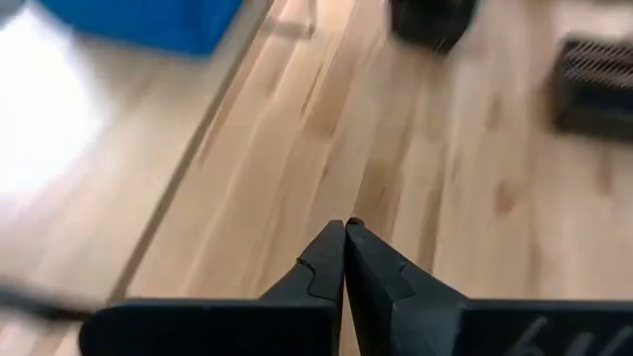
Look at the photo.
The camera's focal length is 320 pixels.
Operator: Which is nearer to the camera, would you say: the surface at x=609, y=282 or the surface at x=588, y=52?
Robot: Should be the surface at x=609, y=282.
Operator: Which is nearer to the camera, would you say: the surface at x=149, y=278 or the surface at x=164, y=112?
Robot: Should be the surface at x=149, y=278.
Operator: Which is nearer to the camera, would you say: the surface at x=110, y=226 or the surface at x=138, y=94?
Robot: Should be the surface at x=110, y=226.
